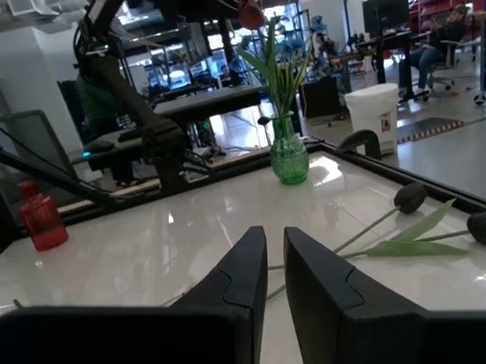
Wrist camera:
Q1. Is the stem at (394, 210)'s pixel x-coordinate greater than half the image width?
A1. Yes.

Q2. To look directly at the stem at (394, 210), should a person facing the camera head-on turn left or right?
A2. Left.

